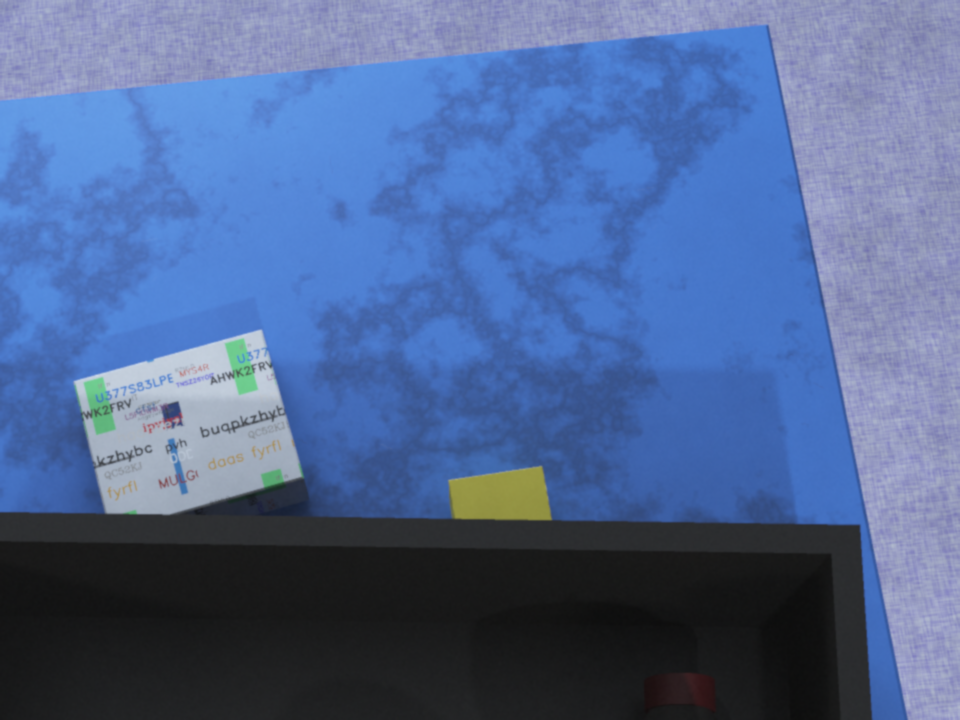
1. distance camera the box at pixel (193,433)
85.8 cm
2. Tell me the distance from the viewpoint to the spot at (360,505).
87.9 cm
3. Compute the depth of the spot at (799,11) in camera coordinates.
187.4 cm
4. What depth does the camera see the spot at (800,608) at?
81.7 cm
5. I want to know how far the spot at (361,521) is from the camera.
75.1 cm
